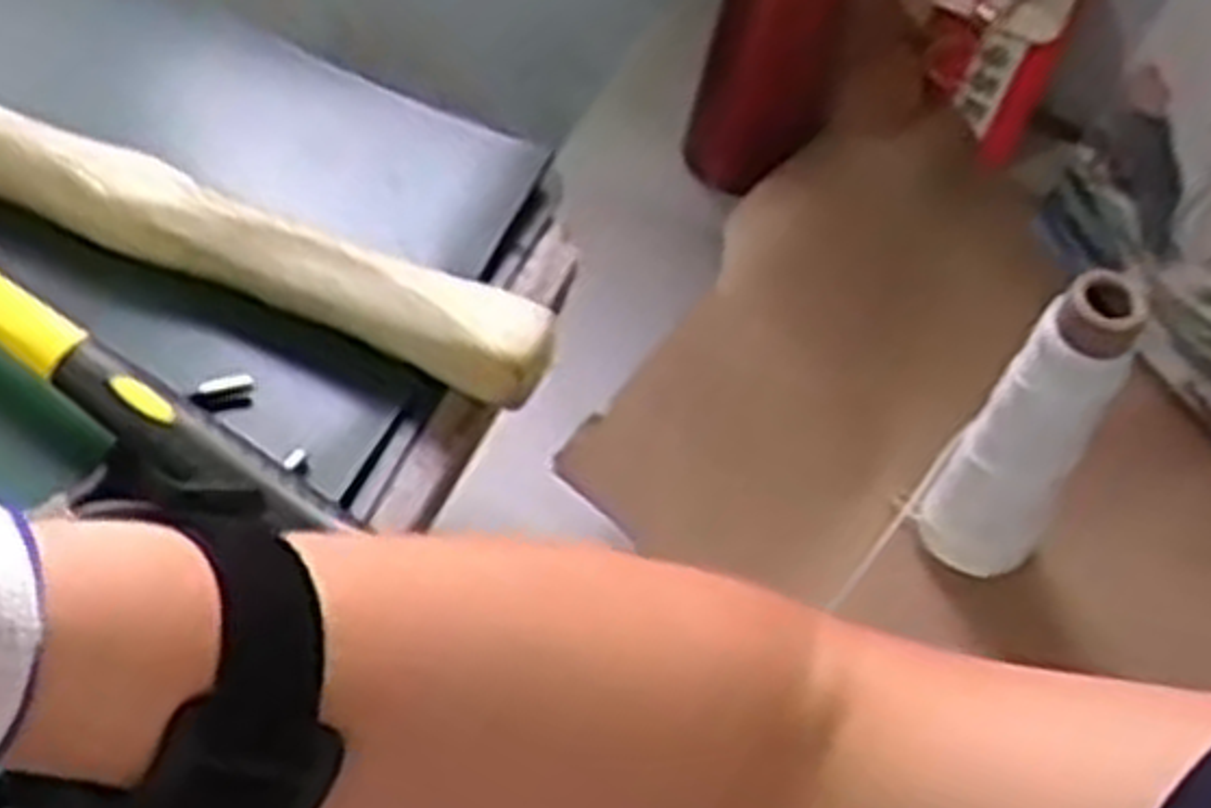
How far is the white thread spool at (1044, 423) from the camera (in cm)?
68.0
